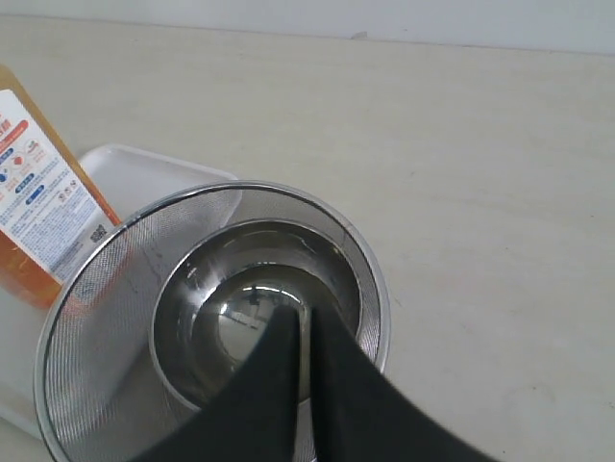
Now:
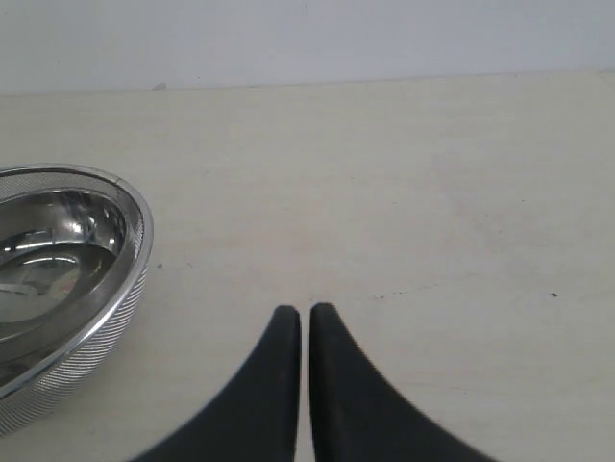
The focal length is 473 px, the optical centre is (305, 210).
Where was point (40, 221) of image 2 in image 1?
[269, 248]
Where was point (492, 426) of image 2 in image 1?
out of view
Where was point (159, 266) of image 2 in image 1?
hidden
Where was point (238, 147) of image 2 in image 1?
[450, 142]
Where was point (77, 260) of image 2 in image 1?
[301, 299]
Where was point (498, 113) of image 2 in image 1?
out of view
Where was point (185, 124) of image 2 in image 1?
[389, 97]
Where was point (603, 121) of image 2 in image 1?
out of view
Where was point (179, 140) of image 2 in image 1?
[382, 120]
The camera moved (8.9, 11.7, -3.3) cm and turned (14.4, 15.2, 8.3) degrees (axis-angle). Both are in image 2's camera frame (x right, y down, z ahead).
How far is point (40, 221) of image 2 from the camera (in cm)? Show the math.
Match in image 1: (269, 248)
Lens distortion: small
With the camera's turn undone = (269, 248) rotated by (-14.4, -15.2, -8.3) degrees = (147, 395)
Disparity in y = 395 - 221 = 174 px
Pixels from centre = 395 - 210 = 185 px
Depth = (focal length * move down - pixels from centre * move ahead) / disparity = (473 * 11.7 - 185 * (-3.3)) / 174 = (5534.1 - (-610.5)) / 174 = 6144.6 / 174 = 35.3 cm
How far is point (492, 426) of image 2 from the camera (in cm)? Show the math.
Match in image 1: out of view, so can't triangulate
Depth: about 26.8 cm
